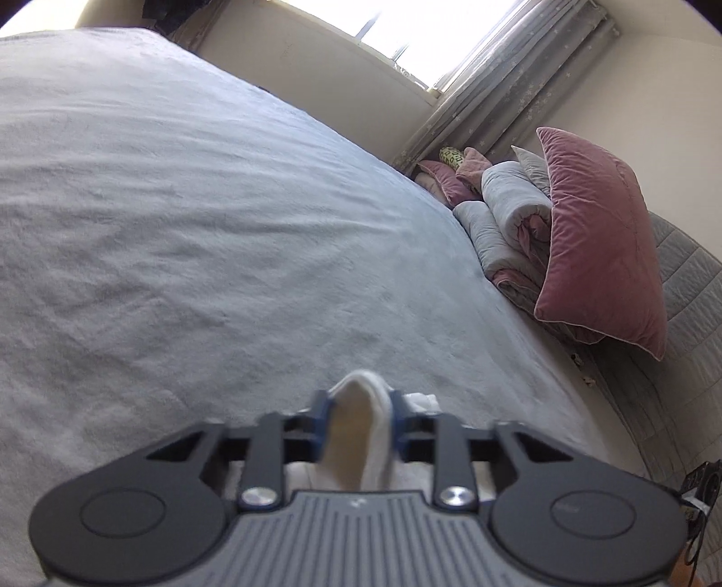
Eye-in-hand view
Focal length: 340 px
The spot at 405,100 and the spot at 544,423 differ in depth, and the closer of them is the spot at 544,423.
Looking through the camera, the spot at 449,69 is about 179.9 cm away.
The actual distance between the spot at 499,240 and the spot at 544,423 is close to 59.7 cm.
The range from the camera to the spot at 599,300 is 60.4 cm.
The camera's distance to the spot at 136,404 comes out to 12.4 cm.
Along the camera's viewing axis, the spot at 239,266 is 24.1 cm out.
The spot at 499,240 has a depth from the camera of 85.2 cm.
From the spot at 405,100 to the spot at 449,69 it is 43.7 cm.
